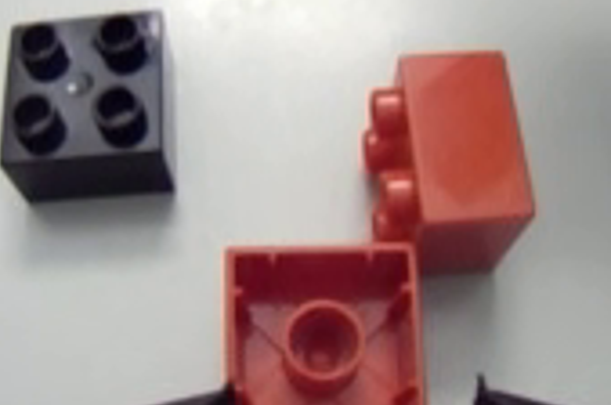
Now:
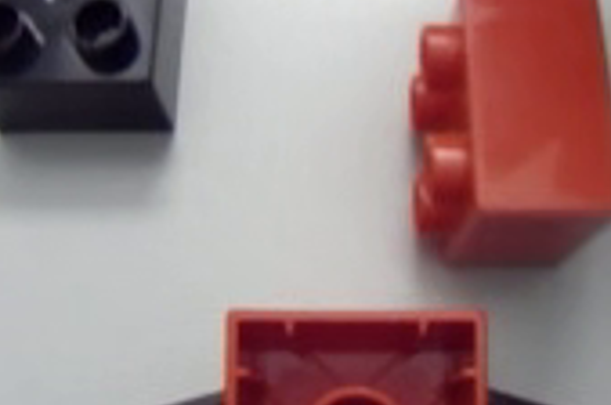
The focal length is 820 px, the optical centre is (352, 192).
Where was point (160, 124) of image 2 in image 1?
[166, 187]
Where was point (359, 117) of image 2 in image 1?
[324, 167]
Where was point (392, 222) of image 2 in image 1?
hidden
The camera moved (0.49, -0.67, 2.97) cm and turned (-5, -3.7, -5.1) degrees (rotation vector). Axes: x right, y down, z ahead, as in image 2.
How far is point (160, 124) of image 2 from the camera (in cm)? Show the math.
Same point in image 1: (166, 187)
Lens distortion: small
Without the rotation = (166, 187) rotated by (5, 3.7, 5.1) degrees = (224, 102)
Parallax in x = 224 − 160 = 64 px
Pixels from centre = 224 − 352 = -128 px
Depth = (focal length × move right − pixels from centre × move ahead) / parallax = (820 × 0.49 − (-128) × 2.97) / 64 = (401.8 − (-380.16)) / 64 = 781.96 / 64 = 12.2 cm
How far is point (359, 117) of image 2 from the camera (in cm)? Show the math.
Same point in image 1: (324, 167)
Lens distortion: small
Without the rotation = (324, 167) rotated by (5, 3.7, 5.1) degrees = (382, 95)
Parallax in x = 382 − 359 = 23 px
Pixels from centre = 382 − 352 = 30 px
Depth = (focal length × move right − pixels from centre × move ahead) / parallax = (820 × 0.49 − 30 × 2.97) / 23 = (401.8 − 89.1) / 23 = 312.7 / 23 = 13.6 cm
